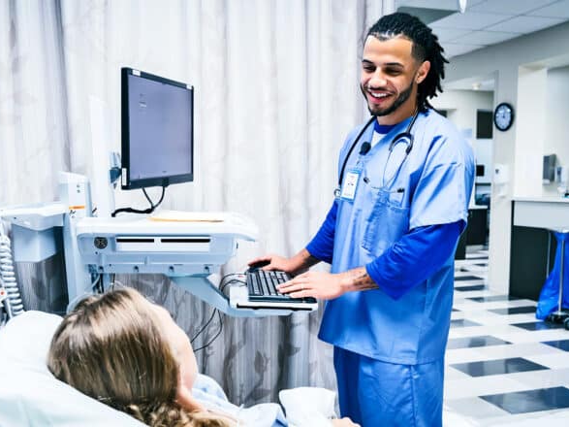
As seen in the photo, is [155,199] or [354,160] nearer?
[354,160]

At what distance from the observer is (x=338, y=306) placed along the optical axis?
160cm

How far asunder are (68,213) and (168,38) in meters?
0.81

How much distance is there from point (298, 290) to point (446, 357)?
2149 millimetres

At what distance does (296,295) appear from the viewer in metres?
1.39

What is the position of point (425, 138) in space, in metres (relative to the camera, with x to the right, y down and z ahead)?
(0.38, -0.20, 1.47)

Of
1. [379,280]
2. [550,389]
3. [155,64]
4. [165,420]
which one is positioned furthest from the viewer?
[550,389]

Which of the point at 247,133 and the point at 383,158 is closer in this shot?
the point at 383,158

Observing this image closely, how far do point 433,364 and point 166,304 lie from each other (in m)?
1.03

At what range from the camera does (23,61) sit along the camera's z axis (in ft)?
5.97

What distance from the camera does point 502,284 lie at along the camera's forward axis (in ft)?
16.7

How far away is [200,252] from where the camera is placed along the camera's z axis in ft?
4.82

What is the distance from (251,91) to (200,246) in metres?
0.83

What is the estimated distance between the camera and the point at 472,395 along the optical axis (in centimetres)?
269

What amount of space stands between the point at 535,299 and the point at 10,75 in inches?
176

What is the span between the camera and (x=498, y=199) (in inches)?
201

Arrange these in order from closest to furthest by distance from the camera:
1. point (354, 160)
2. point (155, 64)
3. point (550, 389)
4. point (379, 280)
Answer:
point (379, 280), point (354, 160), point (155, 64), point (550, 389)

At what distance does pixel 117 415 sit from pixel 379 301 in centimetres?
93

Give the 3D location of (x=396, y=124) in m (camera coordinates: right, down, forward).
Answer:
(0.32, -0.25, 1.56)

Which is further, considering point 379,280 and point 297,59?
point 297,59

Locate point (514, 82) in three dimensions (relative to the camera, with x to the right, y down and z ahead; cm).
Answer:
(211, -120, 503)

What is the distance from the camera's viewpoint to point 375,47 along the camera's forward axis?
1.47 metres

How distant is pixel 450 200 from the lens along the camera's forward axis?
54.6 inches
